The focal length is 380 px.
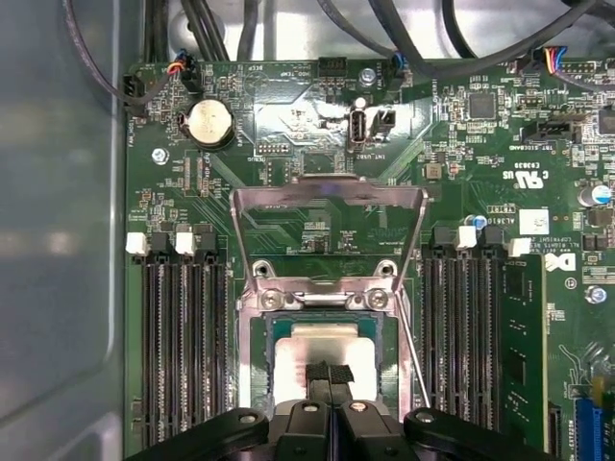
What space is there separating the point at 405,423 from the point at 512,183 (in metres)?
0.12

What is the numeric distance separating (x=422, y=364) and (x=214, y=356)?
0.09m

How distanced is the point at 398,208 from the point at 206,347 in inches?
4.19

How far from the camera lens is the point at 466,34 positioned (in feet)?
0.61

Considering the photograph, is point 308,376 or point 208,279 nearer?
point 308,376

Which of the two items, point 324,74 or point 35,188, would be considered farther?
point 324,74

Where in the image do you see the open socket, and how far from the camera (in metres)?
(258, 366), 0.169 metres

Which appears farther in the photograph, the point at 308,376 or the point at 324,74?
the point at 324,74

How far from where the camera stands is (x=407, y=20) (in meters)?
0.19

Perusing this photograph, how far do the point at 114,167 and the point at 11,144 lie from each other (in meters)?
0.06

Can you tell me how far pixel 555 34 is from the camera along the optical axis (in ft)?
0.53

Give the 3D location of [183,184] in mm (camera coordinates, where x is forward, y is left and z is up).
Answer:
(174, 57, 23)

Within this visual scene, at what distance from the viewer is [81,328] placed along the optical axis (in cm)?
14.5

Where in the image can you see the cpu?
(297, 351)

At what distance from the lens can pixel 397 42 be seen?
0.14m

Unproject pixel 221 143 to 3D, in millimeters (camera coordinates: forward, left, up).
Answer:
(170, 38, 41)

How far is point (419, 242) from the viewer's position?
0.558 ft

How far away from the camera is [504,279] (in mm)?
160

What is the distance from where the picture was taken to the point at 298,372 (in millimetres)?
162
